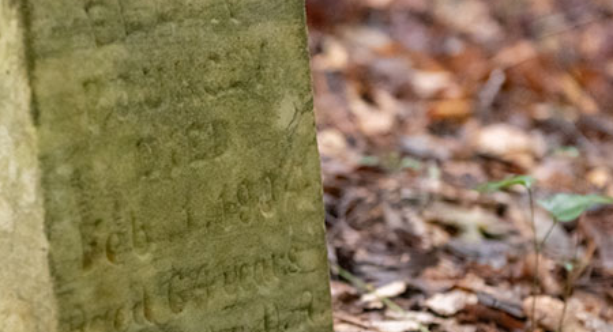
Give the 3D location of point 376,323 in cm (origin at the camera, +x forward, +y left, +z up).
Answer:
(304, -21, -48)

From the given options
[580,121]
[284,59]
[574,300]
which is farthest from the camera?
[580,121]

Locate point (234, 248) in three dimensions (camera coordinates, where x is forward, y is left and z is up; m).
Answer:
(2.14, 0.16, -0.18)

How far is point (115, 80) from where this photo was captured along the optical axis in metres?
1.84

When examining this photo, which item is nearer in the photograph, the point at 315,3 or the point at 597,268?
the point at 597,268

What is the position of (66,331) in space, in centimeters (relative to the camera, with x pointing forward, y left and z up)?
(181, 45, -31)

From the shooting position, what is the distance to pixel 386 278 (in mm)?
3343

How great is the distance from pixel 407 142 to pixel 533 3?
224 cm

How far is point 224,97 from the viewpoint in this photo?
6.81 feet

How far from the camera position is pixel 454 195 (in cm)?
417

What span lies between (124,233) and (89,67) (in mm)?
336

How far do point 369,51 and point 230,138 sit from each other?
3781 mm

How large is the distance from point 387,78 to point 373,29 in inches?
26.1

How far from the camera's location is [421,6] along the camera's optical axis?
643 centimetres

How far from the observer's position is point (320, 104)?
198 inches

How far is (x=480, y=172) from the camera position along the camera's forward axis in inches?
178

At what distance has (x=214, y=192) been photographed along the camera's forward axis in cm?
207

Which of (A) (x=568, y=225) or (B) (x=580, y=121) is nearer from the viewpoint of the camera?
(A) (x=568, y=225)

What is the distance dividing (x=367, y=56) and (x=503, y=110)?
0.88m

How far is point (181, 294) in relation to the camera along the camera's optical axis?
2035mm

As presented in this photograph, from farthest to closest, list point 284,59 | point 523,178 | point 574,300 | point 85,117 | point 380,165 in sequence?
point 380,165 > point 574,300 > point 523,178 > point 284,59 > point 85,117

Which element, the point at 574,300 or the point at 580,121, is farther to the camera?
the point at 580,121

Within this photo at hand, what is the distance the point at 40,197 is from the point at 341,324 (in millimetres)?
1446
